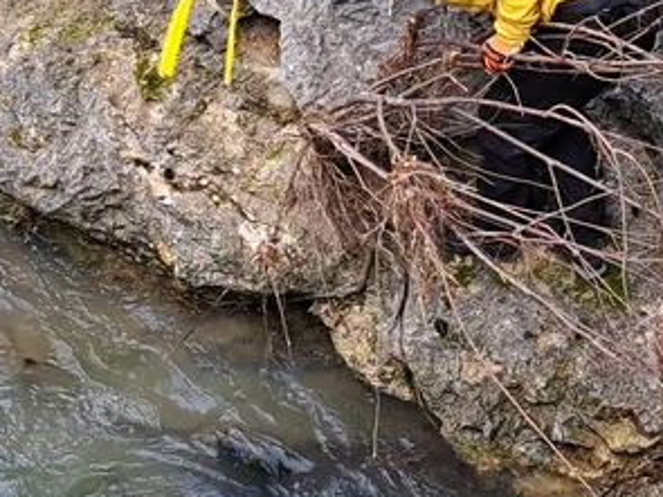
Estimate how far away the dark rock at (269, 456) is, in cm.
552.0
